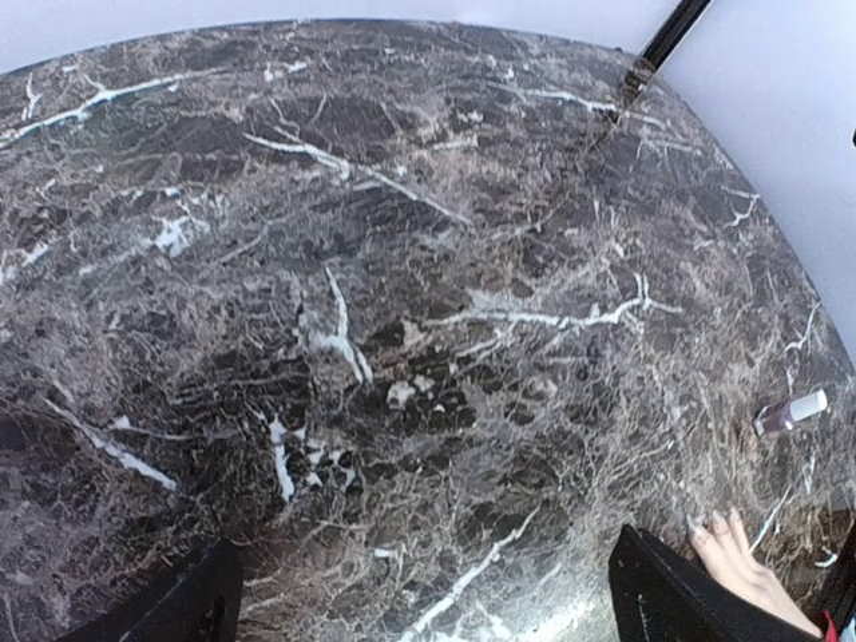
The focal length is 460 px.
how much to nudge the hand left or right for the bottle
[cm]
29.3 right
